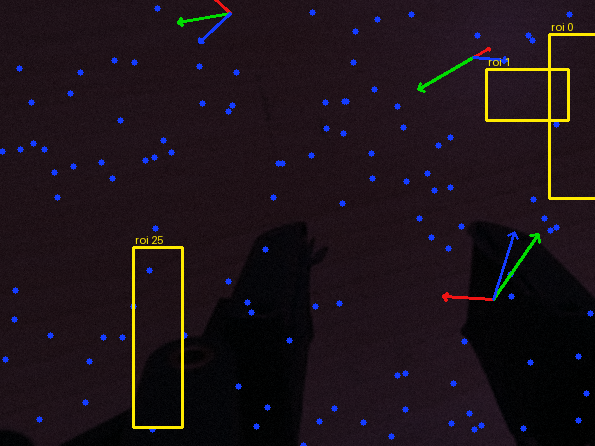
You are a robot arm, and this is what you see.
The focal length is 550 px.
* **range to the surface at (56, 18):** 266 mm
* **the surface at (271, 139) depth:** 216 mm
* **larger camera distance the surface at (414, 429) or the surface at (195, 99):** The surface at (195, 99)
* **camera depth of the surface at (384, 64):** 243 mm
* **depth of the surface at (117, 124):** 223 mm
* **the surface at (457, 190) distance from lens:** 199 mm
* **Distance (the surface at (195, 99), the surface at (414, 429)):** 155 mm
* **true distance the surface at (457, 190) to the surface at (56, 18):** 203 mm
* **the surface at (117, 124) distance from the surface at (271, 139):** 62 mm
